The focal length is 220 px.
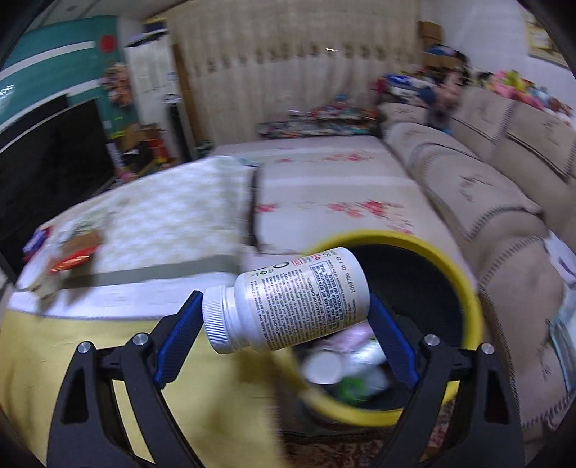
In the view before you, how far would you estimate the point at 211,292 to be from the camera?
0.349ft

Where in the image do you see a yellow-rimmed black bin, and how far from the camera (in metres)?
(464,284), 0.187 metres

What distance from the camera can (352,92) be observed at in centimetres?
212.3

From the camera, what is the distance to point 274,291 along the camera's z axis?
9.9 cm

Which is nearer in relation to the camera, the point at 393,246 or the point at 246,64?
the point at 393,246

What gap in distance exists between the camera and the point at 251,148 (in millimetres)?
2089

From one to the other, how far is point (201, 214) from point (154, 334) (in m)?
0.22

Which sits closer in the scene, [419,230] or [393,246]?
[393,246]

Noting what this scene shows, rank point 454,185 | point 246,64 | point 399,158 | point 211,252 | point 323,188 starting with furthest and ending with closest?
point 246,64 → point 399,158 → point 323,188 → point 454,185 → point 211,252

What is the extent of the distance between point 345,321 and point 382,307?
19 millimetres

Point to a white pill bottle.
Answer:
[295, 305]

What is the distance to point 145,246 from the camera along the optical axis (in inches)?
9.47

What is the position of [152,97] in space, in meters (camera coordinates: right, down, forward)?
(-1.441, -1.488, 1.715)

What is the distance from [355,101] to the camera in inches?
85.39

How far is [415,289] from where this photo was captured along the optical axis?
0.860ft

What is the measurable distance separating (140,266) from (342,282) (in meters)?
0.23

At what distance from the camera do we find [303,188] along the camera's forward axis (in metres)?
1.31

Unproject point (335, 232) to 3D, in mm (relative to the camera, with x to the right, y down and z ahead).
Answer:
(225, -16, 983)

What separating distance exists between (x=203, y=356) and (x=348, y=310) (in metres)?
0.11
